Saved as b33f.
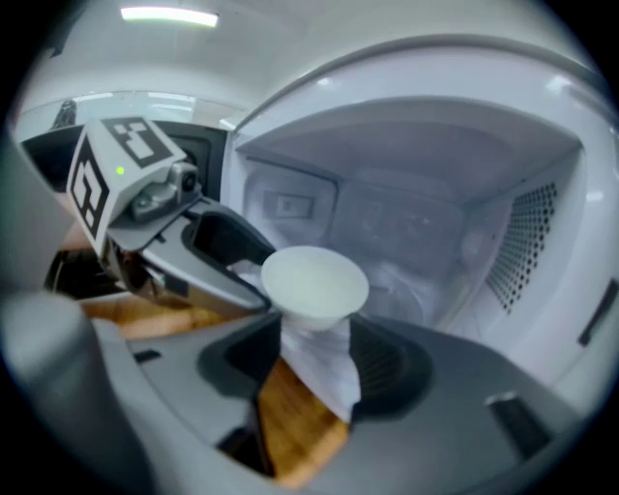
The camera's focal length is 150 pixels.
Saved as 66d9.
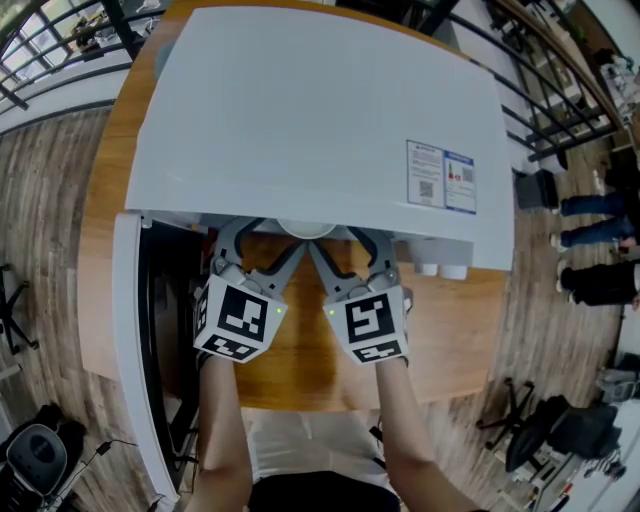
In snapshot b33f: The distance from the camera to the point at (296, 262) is 0.136 m.
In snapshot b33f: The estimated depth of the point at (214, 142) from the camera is 0.154 m.
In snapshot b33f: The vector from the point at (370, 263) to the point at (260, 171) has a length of 0.285 m.
